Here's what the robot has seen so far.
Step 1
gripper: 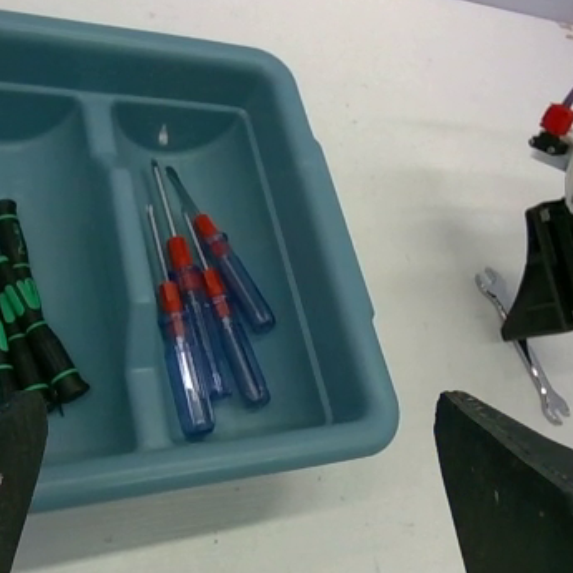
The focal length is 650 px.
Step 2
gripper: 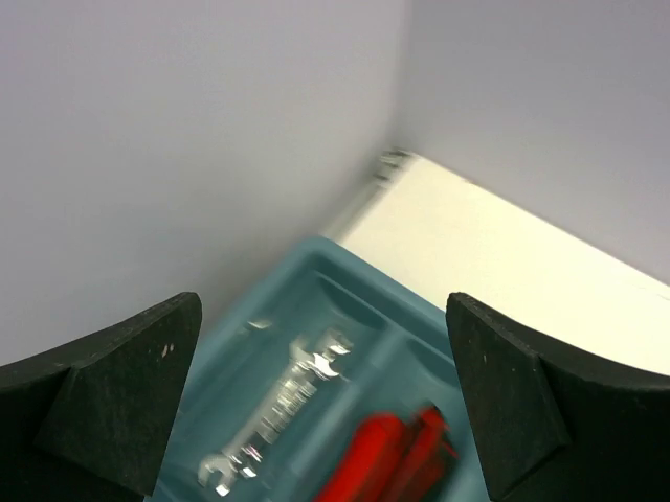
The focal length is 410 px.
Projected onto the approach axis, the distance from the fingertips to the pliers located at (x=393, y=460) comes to 9 mm.
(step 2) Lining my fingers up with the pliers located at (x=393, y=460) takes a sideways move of 56 mm right.
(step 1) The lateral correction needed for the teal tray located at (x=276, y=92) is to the right.
